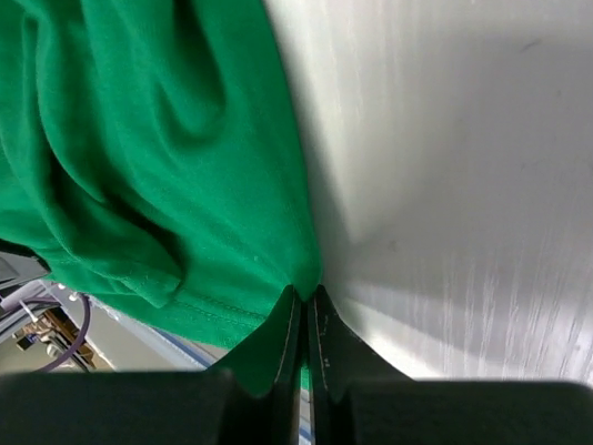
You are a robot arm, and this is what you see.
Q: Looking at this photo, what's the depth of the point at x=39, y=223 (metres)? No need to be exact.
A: ~0.19 metres.
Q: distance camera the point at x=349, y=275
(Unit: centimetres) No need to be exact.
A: ~14 centimetres.
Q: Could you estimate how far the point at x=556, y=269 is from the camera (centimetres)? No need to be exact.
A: ~9 centimetres.
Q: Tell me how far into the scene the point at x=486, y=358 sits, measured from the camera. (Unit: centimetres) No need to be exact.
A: ~12 centimetres.
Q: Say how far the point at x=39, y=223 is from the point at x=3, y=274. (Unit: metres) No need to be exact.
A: ~0.04 metres.
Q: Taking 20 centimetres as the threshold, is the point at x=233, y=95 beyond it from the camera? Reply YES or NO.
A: NO.
